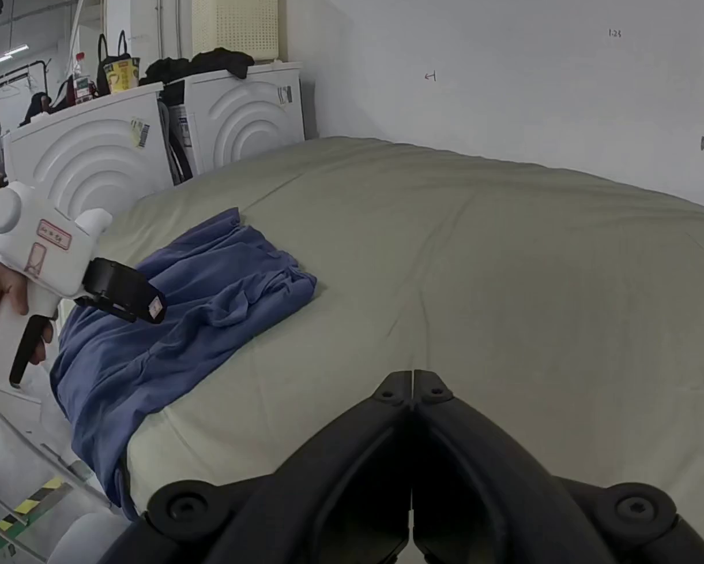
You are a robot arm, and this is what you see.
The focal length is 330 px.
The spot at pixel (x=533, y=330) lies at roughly 0.331 m from the camera.
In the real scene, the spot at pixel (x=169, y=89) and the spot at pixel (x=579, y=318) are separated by 1.346 m, point to point.
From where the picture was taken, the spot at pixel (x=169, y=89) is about 0.946 m away.
